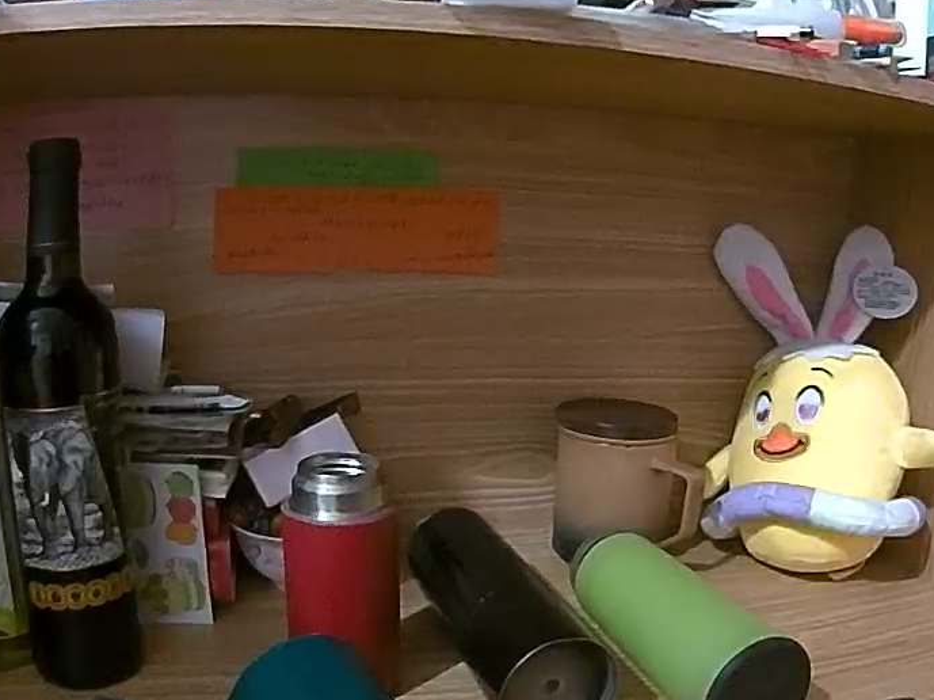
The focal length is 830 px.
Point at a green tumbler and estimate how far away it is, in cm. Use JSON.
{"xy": [736, 680], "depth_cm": 37.7}
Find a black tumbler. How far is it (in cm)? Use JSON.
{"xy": [548, 680], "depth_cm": 39.9}
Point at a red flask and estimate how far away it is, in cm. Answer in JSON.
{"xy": [338, 544], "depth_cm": 39.8}
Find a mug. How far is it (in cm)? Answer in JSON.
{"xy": [616, 471], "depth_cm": 58.2}
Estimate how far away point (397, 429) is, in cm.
62.9
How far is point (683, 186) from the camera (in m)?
0.63
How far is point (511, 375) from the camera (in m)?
0.64
